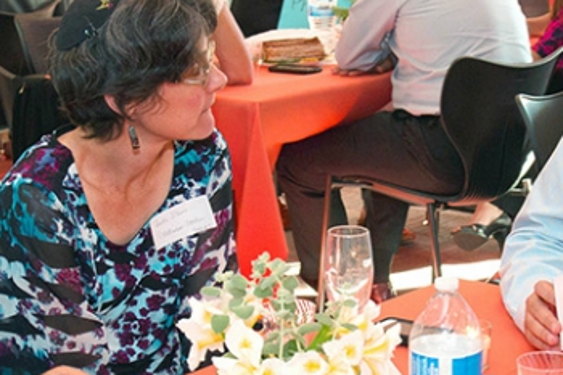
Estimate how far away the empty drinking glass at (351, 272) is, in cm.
211.9
